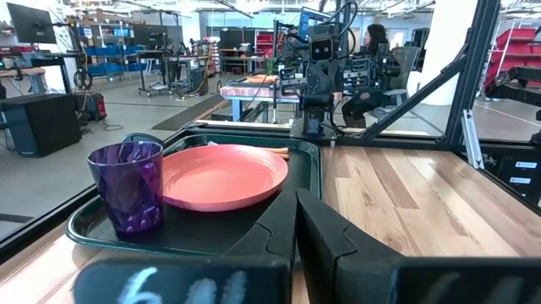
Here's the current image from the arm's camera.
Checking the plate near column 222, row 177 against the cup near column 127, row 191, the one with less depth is the cup.
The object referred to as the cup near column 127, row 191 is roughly 12.7 centimetres long.
